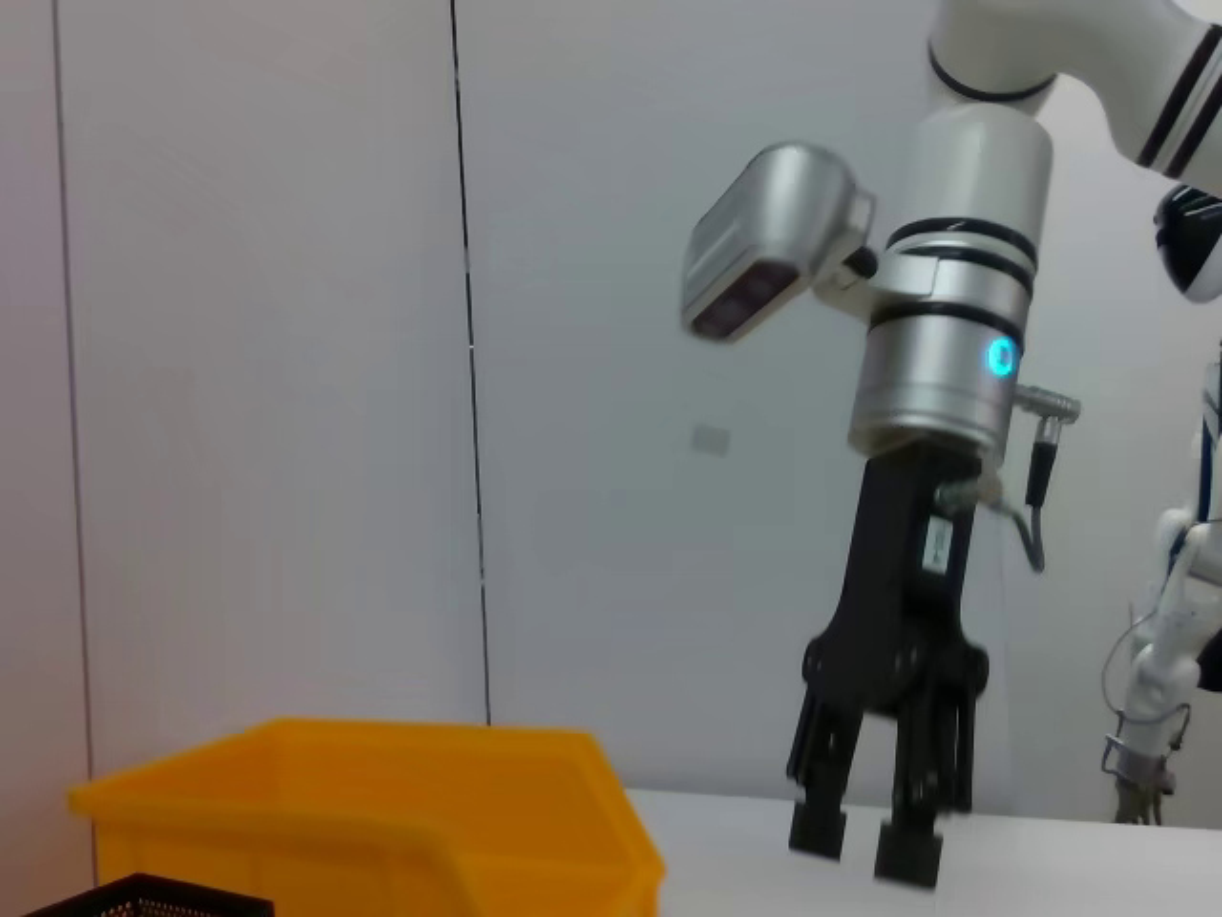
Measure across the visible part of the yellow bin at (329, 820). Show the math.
Real size ≈ 23.1 cm
Edge pixels: (92, 818), (636, 818)
Size in pixels = 636 − 92 = 544 px
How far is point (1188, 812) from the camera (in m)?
2.244
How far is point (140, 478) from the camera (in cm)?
61.8
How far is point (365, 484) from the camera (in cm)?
80.9
